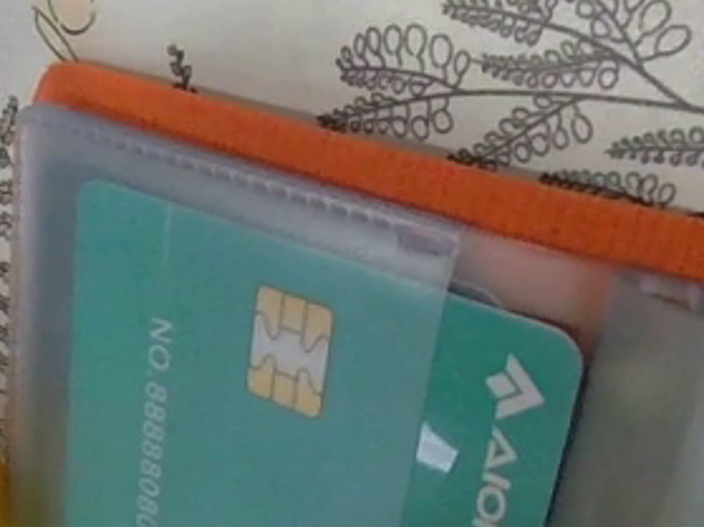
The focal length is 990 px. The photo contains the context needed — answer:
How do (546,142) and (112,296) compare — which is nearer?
(546,142)

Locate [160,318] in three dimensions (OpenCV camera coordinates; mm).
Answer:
(-20, 6, 102)

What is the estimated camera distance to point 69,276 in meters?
0.108

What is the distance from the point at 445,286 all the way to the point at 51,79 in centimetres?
5.4

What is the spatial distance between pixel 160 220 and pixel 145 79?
0.015 m

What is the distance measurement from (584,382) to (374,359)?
19 millimetres

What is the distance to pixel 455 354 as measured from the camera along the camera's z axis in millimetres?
83

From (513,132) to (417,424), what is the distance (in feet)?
0.087

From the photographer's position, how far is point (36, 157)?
10.8cm

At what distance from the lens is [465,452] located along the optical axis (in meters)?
0.085

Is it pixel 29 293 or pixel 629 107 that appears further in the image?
pixel 29 293

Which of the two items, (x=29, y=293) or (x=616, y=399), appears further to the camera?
(x=29, y=293)

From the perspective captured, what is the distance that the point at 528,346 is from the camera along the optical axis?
8.0cm

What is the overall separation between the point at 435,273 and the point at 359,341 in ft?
0.034

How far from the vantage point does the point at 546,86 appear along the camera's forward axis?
0.268ft

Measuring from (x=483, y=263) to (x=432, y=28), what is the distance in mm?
21

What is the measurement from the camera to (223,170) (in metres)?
0.093

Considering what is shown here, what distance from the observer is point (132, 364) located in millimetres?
105

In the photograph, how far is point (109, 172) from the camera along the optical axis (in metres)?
0.102

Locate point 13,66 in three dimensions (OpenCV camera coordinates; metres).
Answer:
(-0.040, -0.023, 0.116)

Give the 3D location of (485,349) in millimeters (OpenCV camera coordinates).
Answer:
(11, 7, 82)
